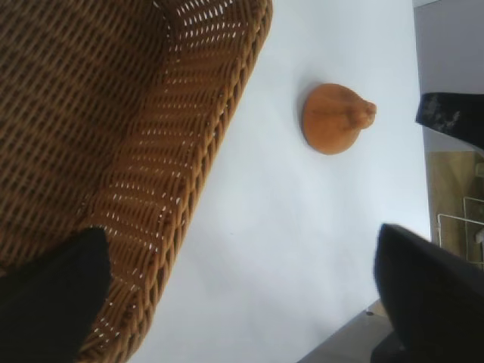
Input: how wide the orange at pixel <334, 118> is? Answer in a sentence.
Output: The orange at pixel <334, 118> is roughly 7.4 cm across.
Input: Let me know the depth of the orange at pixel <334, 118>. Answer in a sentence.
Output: The distance from the camera to the orange at pixel <334, 118> is 44.3 cm.
